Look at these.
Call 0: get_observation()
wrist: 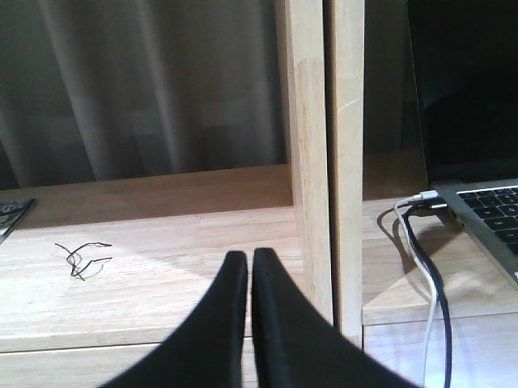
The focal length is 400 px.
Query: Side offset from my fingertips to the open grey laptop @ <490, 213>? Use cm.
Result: 24.4cm to the right.
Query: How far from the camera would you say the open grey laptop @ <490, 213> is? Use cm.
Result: ~40.2cm.
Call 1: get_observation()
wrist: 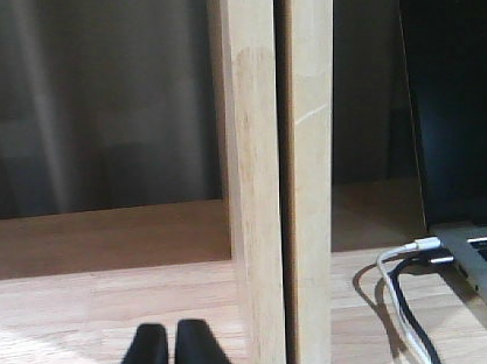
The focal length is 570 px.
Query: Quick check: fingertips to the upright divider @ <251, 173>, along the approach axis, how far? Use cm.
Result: ~14.2cm.
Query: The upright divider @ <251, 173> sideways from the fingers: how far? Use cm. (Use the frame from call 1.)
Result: 3.7cm to the right.
